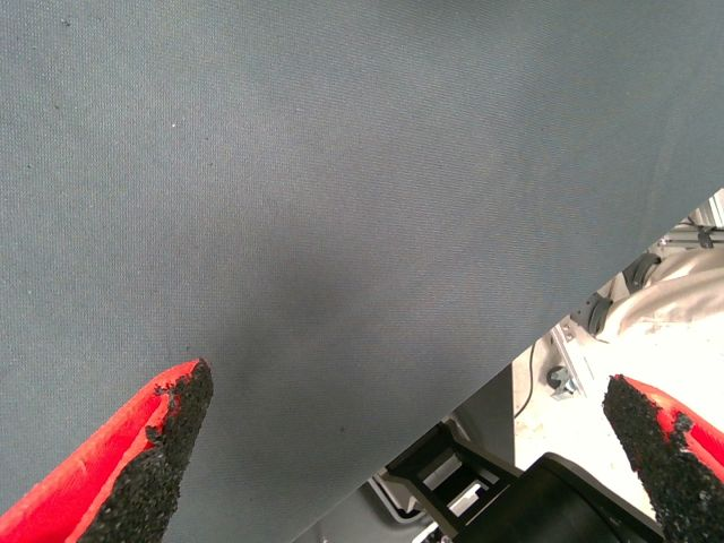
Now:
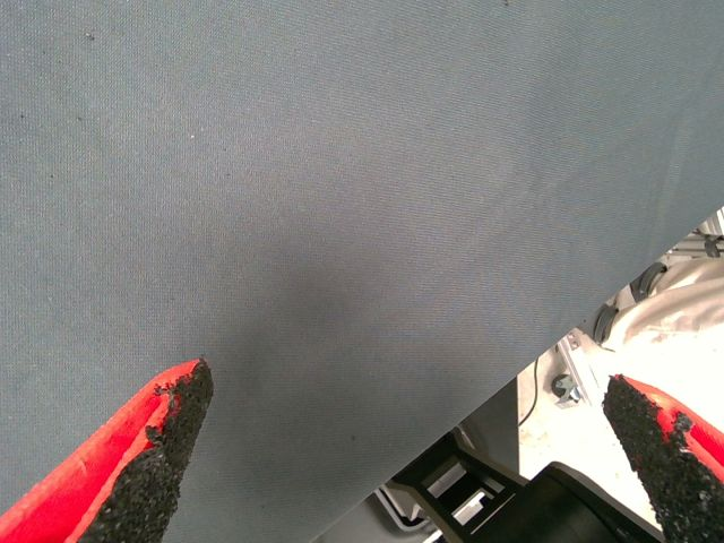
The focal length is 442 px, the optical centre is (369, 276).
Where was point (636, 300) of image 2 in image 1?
[630, 291]
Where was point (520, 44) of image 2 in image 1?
[508, 31]
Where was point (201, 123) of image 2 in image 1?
[183, 112]
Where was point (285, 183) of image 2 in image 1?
[270, 173]
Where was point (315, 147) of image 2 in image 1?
[299, 136]
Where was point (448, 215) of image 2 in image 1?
[436, 204]
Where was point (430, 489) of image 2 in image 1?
[426, 481]
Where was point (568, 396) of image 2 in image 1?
[563, 388]
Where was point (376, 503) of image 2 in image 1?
[370, 494]
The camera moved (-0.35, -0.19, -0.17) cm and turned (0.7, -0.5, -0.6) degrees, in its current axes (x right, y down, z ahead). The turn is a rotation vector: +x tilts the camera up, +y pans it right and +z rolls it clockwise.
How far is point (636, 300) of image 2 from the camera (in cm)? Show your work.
Match in image 1: (630, 291)
Lens distortion: small
With the camera's turn undone = (630, 291) rotated by (-0.7, 0.5, 0.6) degrees = (635, 299)
Disparity in x = 635 - 636 = -1 px, too small to triangulate
Depth by eye: about 114.8 cm
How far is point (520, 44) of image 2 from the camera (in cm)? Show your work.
Match in image 1: (508, 31)
Lens distortion: small
With the camera's turn undone = (508, 31) rotated by (-0.7, 0.5, 0.6) degrees = (514, 39)
Disparity in x = 514 - 520 = -6 px, too small to triangulate
Depth by eye: about 19.7 cm
